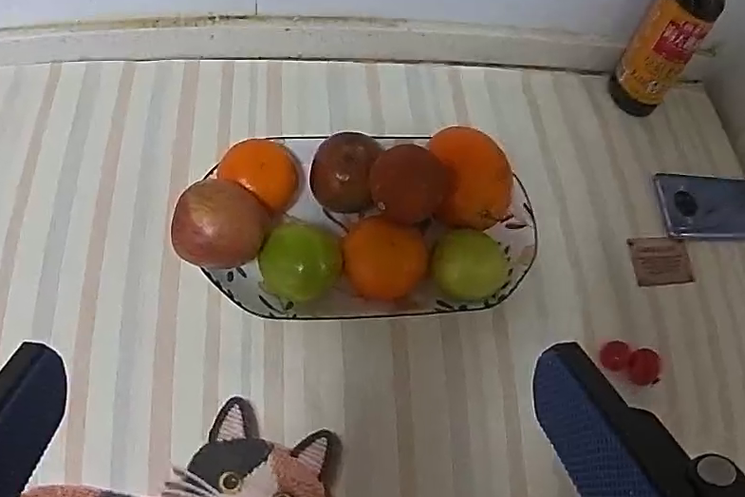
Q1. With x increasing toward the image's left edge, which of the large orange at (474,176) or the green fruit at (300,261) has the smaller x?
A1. the large orange

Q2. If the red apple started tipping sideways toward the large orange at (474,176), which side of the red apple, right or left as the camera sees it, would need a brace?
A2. right

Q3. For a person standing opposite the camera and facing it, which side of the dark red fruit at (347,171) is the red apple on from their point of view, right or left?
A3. right

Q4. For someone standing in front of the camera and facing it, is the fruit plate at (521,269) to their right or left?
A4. left

